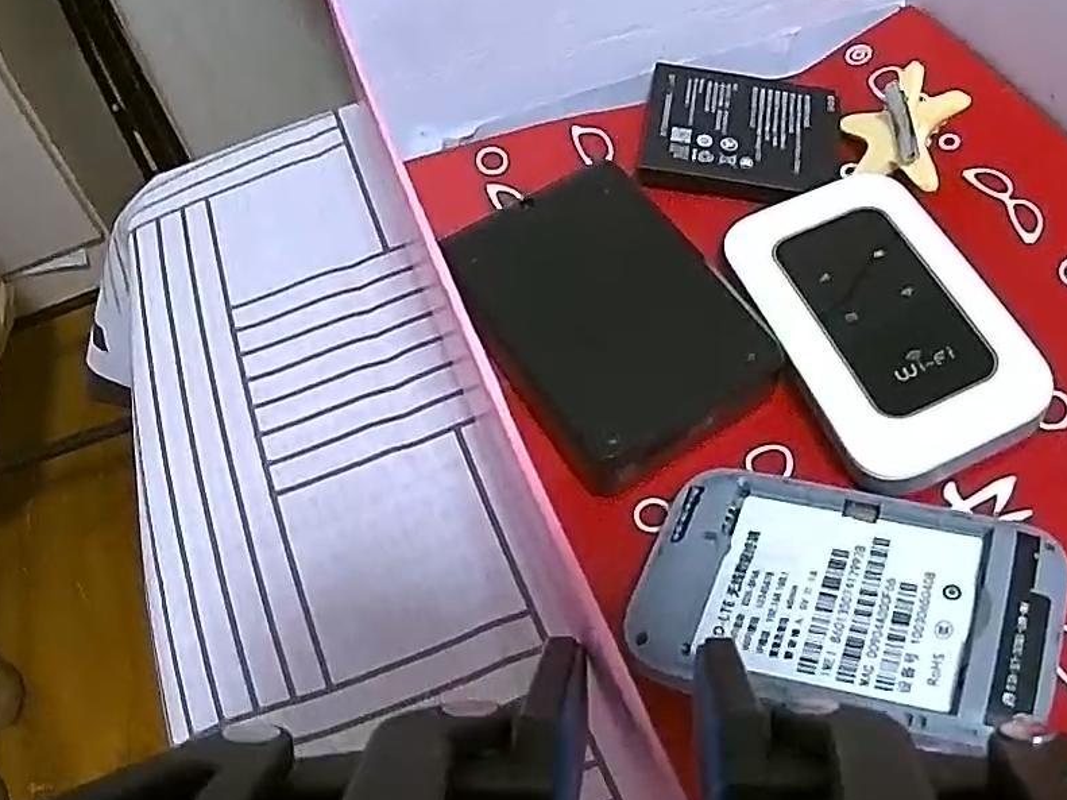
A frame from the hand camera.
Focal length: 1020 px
the small black battery at pixel <734, 135> measured width (millimeters) ... 65
sensor-to-small black battery at pixel <734, 135> distance (millimeters) ... 321
the pink box at pixel <501, 2> distance from lens (millimeters) ... 290
